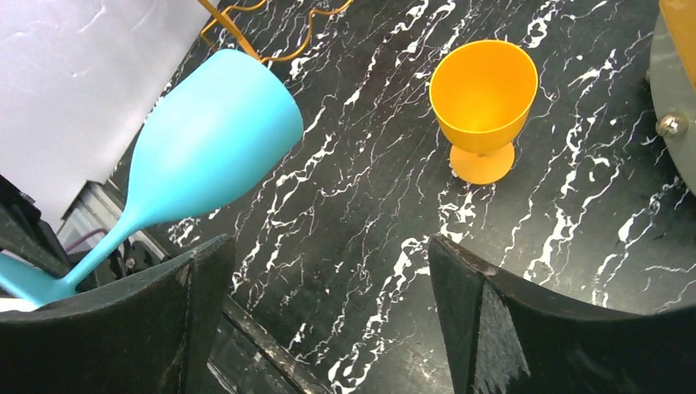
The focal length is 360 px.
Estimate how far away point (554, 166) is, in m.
0.404
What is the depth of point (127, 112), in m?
0.684
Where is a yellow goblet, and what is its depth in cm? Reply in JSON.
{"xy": [484, 82], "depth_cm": 33.2}
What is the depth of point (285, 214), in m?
0.519
